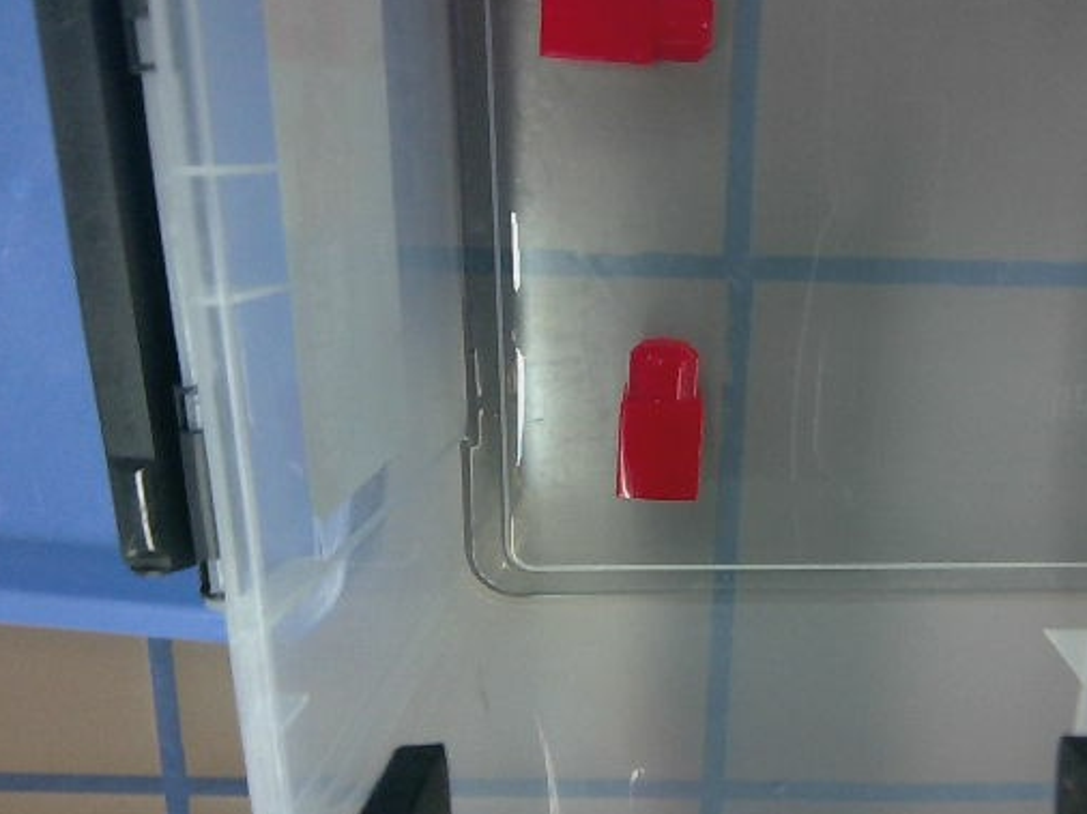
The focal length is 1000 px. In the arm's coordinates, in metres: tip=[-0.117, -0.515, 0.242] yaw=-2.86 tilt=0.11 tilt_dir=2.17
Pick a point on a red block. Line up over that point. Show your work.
Red block: at (660, 404)
Going straight down, the gripper lands at: (687, 437)
Gap right in the image ≈ -0.009 m
Gap up in the image ≈ 0.012 m
Image right, in the arm's axes = (cos(yaw), sin(yaw)) = (cos(-2.86), sin(-2.86)) = (-0.961, -0.278)
Image up, in the arm's axes = (-sin(yaw), cos(yaw)) = (0.278, -0.961)
Move = gap right × image right + gap up × image up = -0.009 × (-0.961, -0.278) + 0.012 × (0.278, -0.961) = (0.012, -0.009) m
Goal = tip + move = (-0.117, -0.515) + (0.012, -0.009) = (-0.105, -0.524) m
Distance to move = √(0.012² + (-0.009)²) = 0.015 m
Lined up before the move (within 0.02 m)? 0.015 < 0.02, so yes
